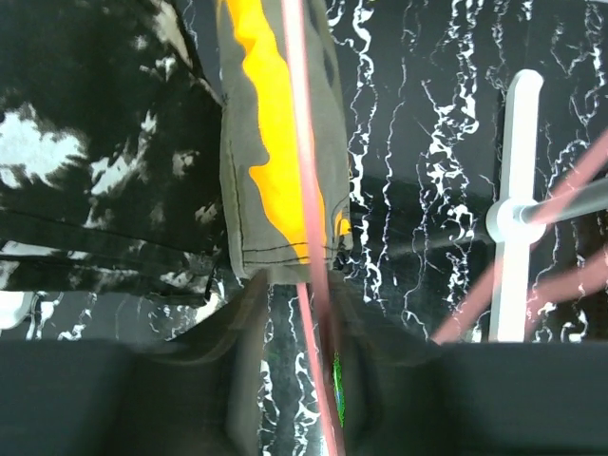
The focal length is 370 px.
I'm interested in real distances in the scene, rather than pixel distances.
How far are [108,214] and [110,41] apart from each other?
106 mm

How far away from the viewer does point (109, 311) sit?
414mm

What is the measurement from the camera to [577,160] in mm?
459

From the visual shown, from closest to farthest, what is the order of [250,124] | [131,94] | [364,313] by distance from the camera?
[364,313], [250,124], [131,94]

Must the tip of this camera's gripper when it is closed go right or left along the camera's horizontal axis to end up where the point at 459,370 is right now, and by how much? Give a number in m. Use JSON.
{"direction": "right", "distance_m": 0.016}

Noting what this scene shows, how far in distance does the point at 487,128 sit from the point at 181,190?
1.237 ft

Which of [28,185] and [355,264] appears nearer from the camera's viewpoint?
[28,185]

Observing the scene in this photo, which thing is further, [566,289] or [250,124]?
[566,289]

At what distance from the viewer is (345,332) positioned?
90 mm

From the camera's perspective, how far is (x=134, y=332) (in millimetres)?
412

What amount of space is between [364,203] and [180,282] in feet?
0.738

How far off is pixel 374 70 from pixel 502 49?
172 millimetres

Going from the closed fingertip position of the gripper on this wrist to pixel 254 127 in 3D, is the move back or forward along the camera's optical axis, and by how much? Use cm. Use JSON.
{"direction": "forward", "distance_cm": 3.6}

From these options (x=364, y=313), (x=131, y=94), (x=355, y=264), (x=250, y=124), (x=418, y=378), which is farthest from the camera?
(x=355, y=264)

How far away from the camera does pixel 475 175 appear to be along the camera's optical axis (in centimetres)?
45.2

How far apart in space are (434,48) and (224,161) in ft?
1.299

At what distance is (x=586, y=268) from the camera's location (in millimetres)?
441

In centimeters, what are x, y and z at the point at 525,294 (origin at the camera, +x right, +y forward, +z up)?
(24.9, 41.4, -7.2)

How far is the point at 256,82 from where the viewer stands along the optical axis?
0.186m

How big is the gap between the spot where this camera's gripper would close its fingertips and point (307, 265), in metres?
0.023

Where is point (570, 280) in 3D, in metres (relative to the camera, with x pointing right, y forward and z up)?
(0.317, 0.438, -0.059)

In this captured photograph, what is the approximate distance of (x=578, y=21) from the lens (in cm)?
48.6

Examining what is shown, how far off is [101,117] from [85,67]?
0.028m

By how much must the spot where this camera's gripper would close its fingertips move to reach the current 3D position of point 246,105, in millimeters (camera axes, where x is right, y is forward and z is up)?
(-28, 39, 83)

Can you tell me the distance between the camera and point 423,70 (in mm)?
468

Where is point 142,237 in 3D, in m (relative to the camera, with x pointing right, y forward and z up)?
(-0.125, 0.282, -0.005)
